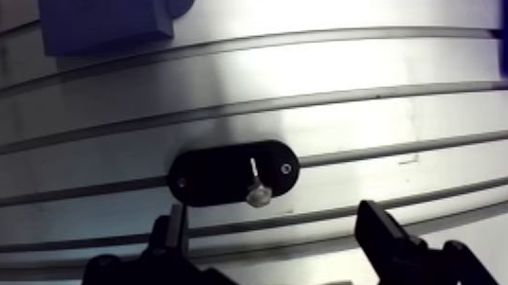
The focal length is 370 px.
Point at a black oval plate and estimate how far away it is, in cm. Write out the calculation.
Location: (213, 175)
Edge pixels: (167, 182), (298, 165)
Span in pixels = √((298 - 167)² + (182 - 165)²) = 132 px
Real span ≈ 10.4 cm
Distance = focal length × real span / span in pixels = 370 × 10.4 / 132 = 29.2 cm
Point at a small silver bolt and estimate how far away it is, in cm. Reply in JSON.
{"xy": [256, 183], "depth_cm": 24.9}
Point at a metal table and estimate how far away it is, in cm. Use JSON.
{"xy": [333, 114], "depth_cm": 27.7}
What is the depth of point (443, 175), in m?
0.288
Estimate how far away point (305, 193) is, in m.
0.297
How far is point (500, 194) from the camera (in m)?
0.292
